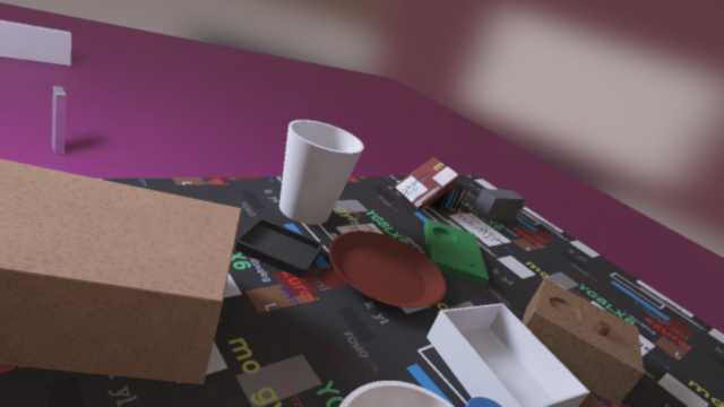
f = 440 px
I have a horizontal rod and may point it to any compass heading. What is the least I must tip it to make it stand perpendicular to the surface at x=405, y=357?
90°
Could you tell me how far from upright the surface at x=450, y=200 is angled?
0°
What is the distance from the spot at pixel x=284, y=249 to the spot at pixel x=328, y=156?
4.4 inches
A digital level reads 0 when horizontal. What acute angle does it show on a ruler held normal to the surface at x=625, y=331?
90°
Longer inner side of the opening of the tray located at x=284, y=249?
2.8 inches
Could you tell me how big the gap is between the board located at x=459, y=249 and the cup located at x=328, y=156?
5.1 inches
